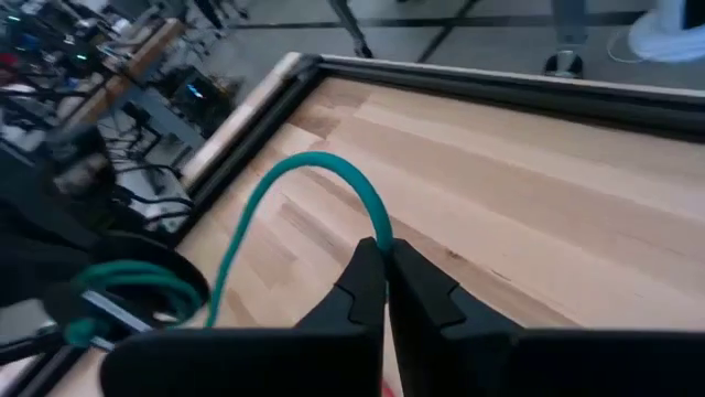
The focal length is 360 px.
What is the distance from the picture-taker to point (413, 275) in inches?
3.10

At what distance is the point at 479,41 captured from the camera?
66.23 inches

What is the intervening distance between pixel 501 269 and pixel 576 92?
0.154 metres

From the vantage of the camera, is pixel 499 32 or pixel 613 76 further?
pixel 499 32

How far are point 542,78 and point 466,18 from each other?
5.910 feet

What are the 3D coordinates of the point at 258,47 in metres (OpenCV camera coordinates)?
(-0.897, -1.428, 3.430)

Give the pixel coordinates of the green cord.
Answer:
(380, 234)

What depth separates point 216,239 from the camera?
470 mm

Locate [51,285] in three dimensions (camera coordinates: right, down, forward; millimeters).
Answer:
(-148, 44, 174)

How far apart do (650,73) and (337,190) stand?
4.223 feet

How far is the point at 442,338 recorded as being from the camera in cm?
5.7

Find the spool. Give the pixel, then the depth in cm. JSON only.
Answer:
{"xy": [120, 298], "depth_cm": 17.4}

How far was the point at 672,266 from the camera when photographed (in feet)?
0.651

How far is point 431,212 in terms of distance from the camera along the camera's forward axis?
309 mm

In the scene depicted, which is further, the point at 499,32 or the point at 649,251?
the point at 499,32

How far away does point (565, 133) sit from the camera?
0.280 metres

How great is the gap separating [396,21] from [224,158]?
204.6cm

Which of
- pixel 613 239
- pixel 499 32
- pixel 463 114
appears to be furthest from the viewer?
pixel 499 32

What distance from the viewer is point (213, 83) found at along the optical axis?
7.858 feet
